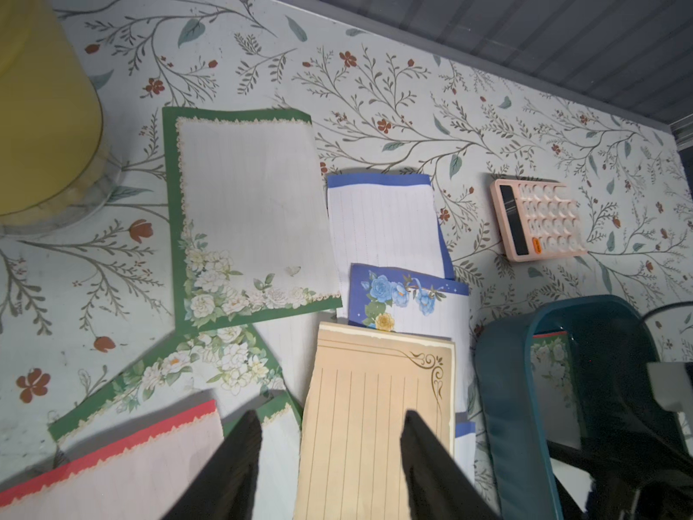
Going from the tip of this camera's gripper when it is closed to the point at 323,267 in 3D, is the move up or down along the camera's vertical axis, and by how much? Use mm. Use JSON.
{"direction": "up", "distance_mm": 45}

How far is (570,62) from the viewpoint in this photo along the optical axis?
1.433ft

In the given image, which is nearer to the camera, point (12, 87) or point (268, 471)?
point (12, 87)

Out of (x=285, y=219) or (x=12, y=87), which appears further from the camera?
(x=285, y=219)

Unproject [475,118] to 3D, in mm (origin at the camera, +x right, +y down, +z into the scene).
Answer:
(152, -158, 357)

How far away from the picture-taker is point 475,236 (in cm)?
32.0

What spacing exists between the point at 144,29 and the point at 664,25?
59.9cm

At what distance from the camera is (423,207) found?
0.926 feet

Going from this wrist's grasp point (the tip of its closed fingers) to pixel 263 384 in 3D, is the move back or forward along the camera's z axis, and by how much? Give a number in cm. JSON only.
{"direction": "forward", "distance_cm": 11.3}

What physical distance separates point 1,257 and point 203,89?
17.7 cm

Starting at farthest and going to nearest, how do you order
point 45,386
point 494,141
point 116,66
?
1. point 494,141
2. point 116,66
3. point 45,386

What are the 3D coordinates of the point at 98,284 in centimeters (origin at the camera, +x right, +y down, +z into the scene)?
(-16.5, 1.5, 18.4)

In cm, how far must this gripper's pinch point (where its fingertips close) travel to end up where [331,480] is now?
15.0

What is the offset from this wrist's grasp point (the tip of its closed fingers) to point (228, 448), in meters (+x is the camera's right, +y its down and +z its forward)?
(-0.025, -0.004, -0.021)

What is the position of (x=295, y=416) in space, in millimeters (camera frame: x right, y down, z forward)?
(-38, 106, 209)

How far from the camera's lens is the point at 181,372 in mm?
191

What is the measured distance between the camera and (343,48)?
0.304 meters

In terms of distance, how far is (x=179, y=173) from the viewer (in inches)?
8.55

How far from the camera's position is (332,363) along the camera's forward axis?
0.746 ft

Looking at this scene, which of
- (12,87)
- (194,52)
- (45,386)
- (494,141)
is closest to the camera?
(12,87)

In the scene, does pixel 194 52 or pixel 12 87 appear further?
pixel 194 52

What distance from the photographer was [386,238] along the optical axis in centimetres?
27.1

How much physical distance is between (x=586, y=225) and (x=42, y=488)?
55.7 cm

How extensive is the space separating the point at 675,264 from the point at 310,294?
54.4 cm

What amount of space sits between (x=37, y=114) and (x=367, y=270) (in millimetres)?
217

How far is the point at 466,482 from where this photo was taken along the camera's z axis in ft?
0.223

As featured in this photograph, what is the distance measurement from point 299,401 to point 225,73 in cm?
26.4
